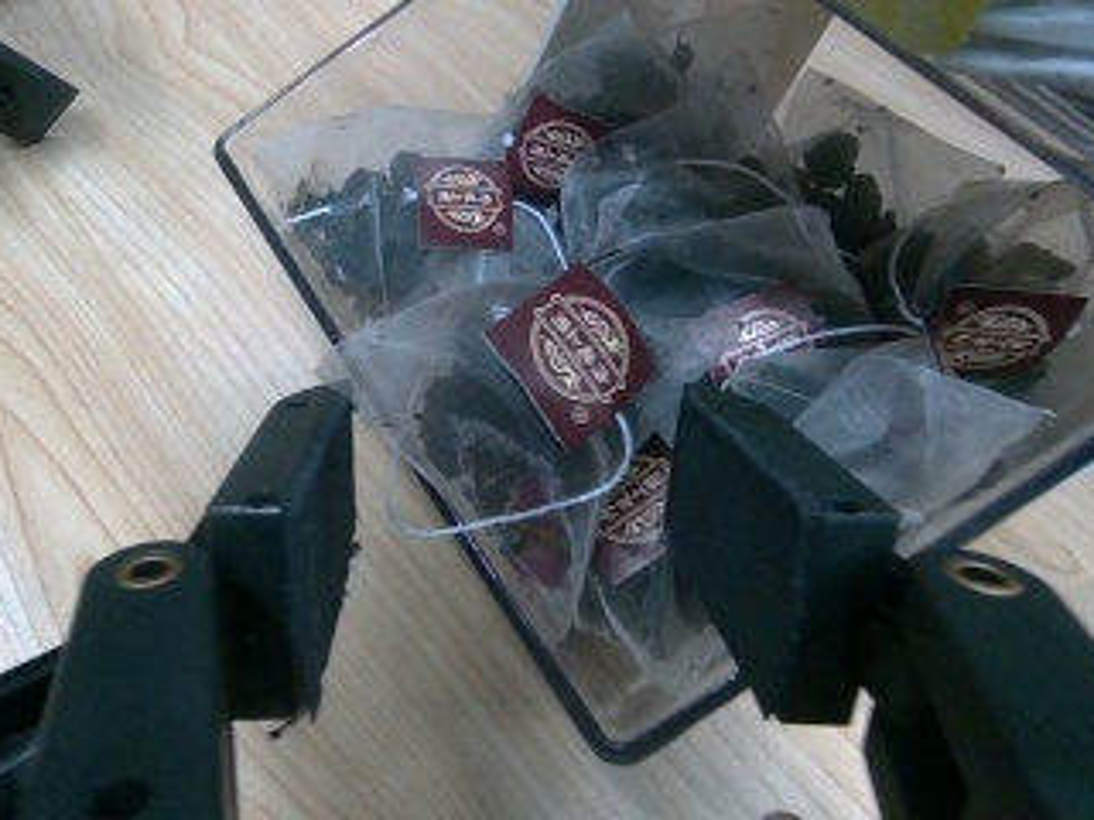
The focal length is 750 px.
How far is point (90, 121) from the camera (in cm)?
25.0
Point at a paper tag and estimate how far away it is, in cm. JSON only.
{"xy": [569, 346], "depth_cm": 12.5}
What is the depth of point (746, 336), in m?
0.122
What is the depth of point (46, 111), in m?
0.228
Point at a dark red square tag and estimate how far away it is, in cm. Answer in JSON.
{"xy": [558, 131], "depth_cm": 15.1}
